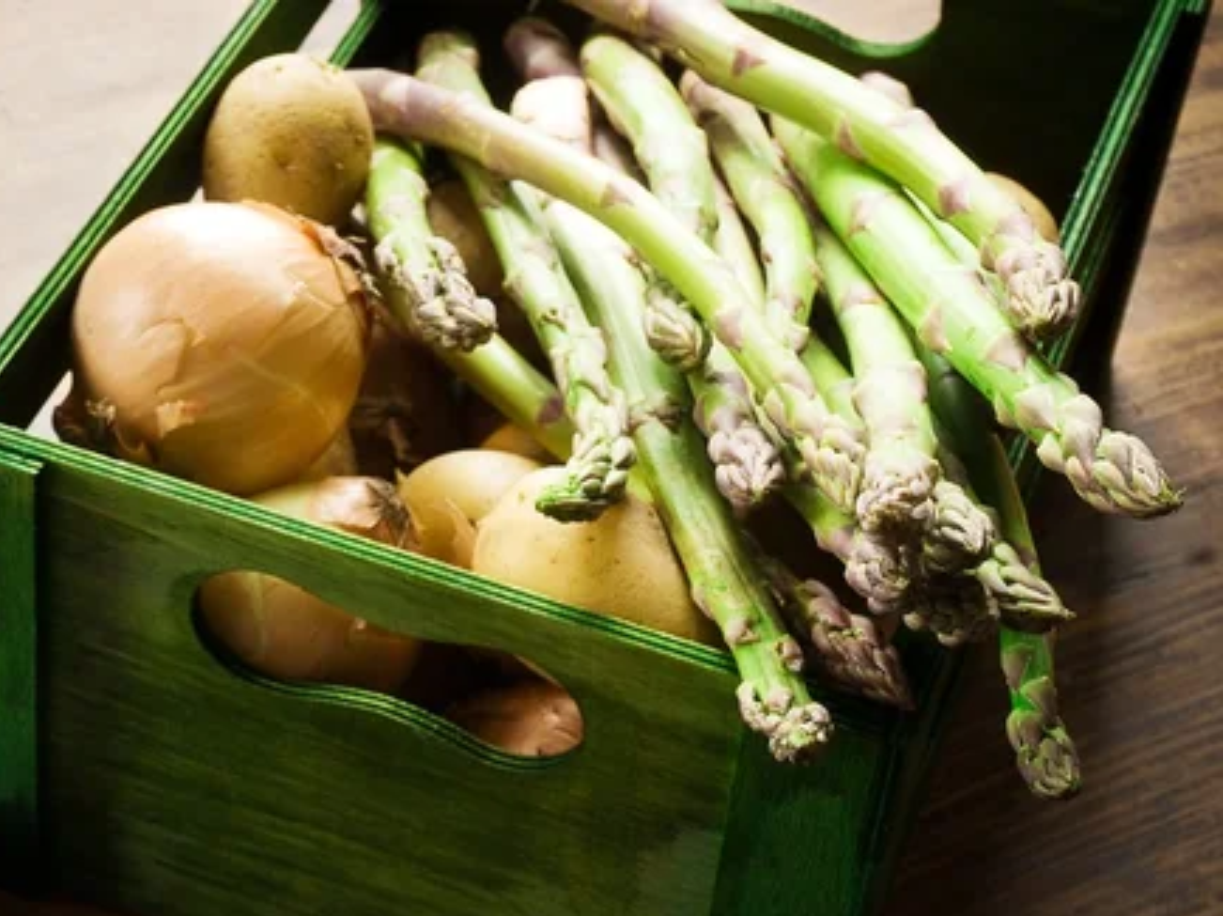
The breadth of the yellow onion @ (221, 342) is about 82 millimetres.
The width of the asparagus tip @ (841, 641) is 18 millimetres.
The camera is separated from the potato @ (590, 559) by 1068 millimetres.
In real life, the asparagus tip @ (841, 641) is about 53 millimetres long.
